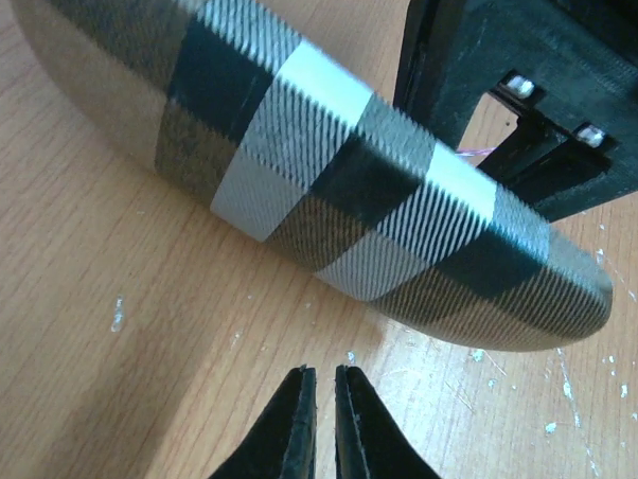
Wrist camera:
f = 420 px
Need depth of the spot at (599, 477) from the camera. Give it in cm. 17.7 cm
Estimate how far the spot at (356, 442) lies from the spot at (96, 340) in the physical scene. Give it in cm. 8.7 cm
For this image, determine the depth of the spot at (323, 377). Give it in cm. 14.1 cm
